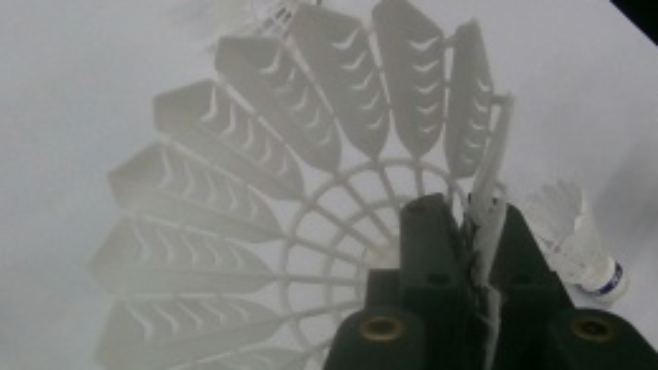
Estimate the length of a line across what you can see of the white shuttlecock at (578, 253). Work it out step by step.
Real size ≈ 7.9 cm
Edge pixels: (544, 186), (603, 301)
Size in pixels = sqrt((603 - 544)^2 + (301 - 186)^2) = 129 px
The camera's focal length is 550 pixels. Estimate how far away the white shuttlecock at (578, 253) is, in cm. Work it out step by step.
Depth = focal length * real size / size in pixels = 550 * 7.9 / 129 = 33.7 cm
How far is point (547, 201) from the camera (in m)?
0.343
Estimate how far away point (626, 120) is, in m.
0.432
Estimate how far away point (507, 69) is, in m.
0.406
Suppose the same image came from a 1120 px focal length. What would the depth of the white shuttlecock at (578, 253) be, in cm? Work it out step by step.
Depth = focal length * real size / size in pixels = 1120 * 7.9 / 129 = 68.6 cm
